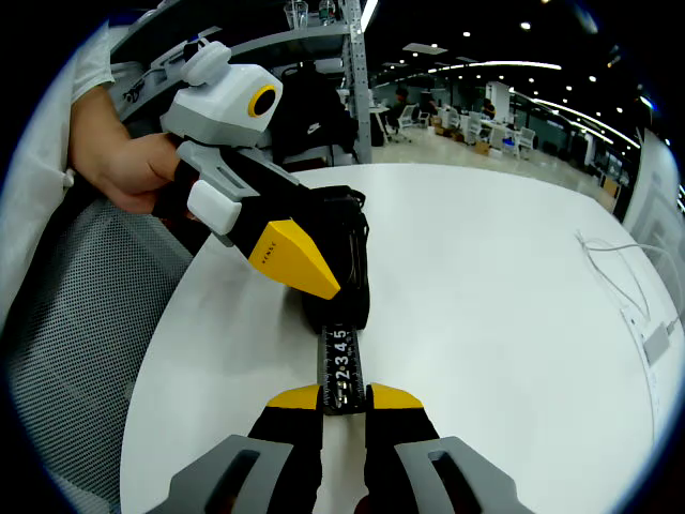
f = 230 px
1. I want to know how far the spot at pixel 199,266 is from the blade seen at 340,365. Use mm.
217 millimeters
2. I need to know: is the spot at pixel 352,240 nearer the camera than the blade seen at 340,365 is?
no
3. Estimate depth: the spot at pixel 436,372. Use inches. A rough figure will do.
5 inches
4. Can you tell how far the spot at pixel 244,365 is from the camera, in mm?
145 millimeters
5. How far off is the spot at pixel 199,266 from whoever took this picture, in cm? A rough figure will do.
23 centimeters
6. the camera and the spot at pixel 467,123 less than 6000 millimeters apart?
yes
